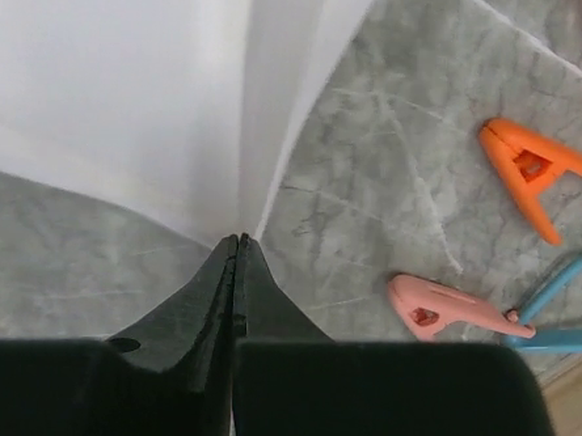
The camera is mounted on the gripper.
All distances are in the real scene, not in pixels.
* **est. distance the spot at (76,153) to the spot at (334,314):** 121 mm
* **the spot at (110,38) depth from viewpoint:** 133 mm
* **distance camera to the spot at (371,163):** 174 mm
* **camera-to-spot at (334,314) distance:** 218 mm
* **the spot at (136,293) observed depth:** 191 mm
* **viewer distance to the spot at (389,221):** 191 mm
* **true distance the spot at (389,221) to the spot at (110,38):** 114 mm
